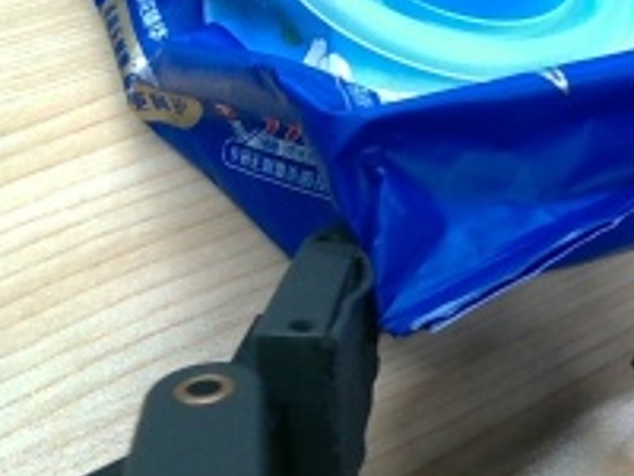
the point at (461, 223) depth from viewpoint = 9.1 cm
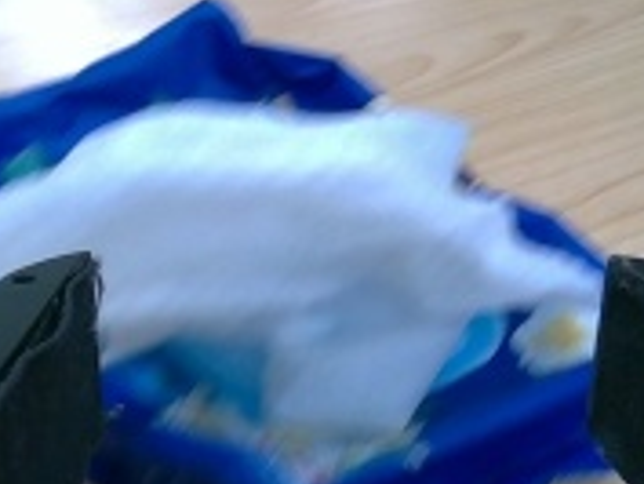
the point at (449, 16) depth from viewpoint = 36.7 cm
